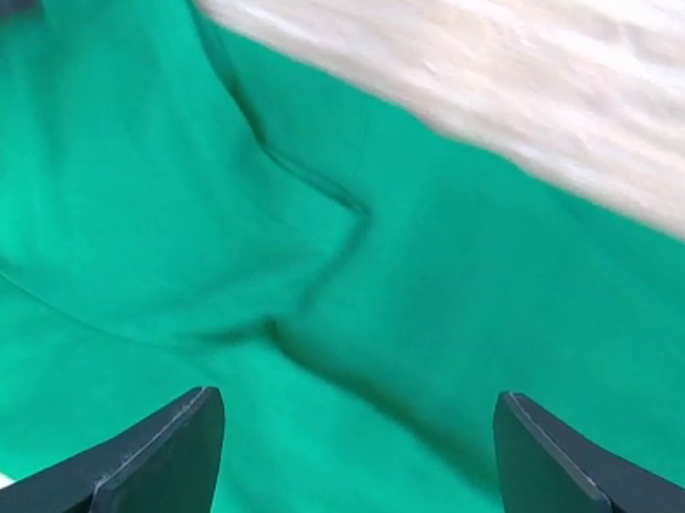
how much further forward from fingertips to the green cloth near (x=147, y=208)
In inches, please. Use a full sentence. The gripper's remaining advance to be level with the green cloth near (x=147, y=208) is 5.6 inches.
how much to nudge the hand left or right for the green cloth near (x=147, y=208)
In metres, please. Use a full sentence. In the left-right direction, the green cloth near (x=147, y=208) is displaced from the claw by 0.091 metres left.
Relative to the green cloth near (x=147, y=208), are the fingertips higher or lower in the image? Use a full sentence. The fingertips are lower in the image.
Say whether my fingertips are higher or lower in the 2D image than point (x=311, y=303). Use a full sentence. In the 2D image, the fingertips appear lower than point (x=311, y=303).
